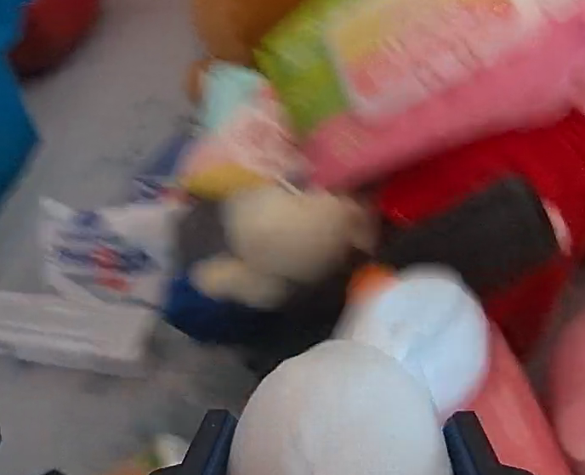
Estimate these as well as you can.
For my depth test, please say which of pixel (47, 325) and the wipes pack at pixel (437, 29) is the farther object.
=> pixel (47, 325)
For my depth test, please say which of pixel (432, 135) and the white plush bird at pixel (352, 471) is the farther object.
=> pixel (432, 135)
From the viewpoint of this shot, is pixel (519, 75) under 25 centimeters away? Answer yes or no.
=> yes
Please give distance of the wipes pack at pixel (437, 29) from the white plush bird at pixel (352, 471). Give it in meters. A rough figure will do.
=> 0.17 meters
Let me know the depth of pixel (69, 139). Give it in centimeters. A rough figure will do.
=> 41 centimeters
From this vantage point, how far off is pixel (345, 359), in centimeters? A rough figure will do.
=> 11 centimeters
